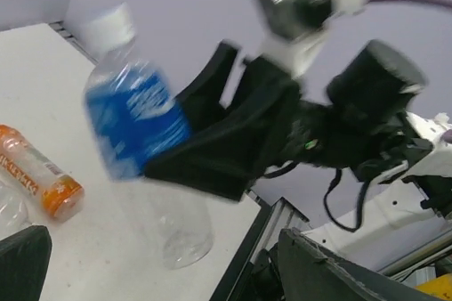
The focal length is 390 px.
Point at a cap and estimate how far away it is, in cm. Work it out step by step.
Position in the image: (108, 32)
Edge pixels: (83, 43), (130, 19)
Apparent size = √((130 − 83)² + (43 − 19)²) = 53 px
True size ≈ 3.5 cm
Distance from the camera = focal length × true size / apparent size = 390 × 3.5 / 53 = 25.8 cm
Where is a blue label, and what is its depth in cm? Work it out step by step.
Position in the image: (140, 123)
Edge pixels: (97, 138), (182, 112)
Apparent size = √((182 − 97)² + (138 − 112)²) = 89 px
True size ≈ 6.2 cm
Distance from the camera = focal length × true size / apparent size = 390 × 6.2 / 89 = 27.2 cm
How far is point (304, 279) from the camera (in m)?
0.117
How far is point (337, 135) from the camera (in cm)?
32.6
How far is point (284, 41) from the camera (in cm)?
27.8
